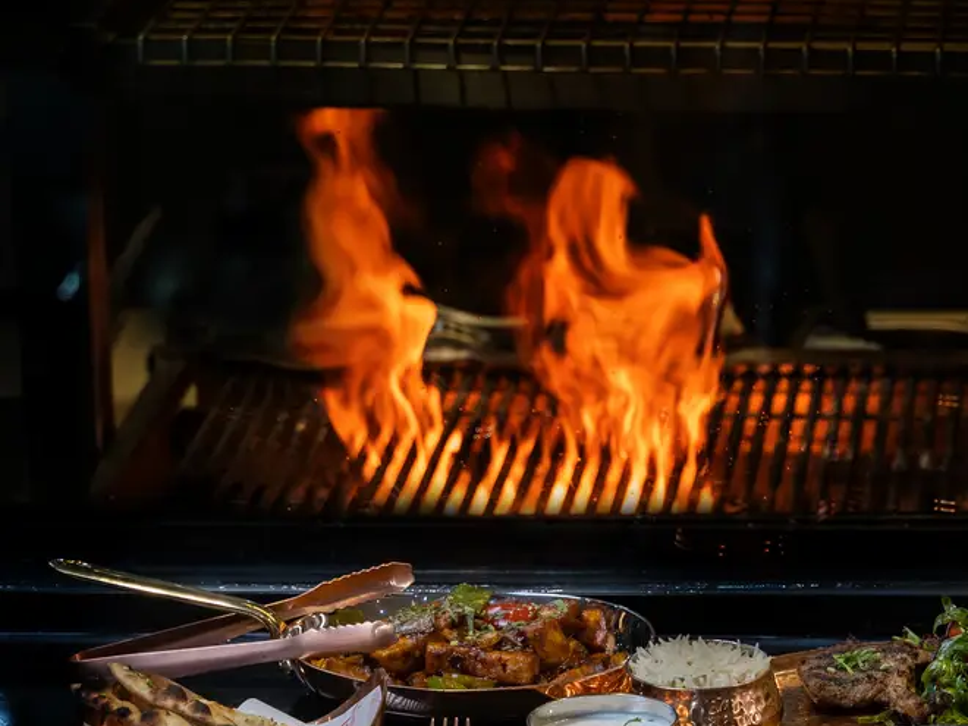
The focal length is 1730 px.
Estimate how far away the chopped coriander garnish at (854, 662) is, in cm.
290.0
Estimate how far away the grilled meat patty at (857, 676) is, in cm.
286.3
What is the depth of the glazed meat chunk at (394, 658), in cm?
301.1
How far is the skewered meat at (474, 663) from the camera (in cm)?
296.5
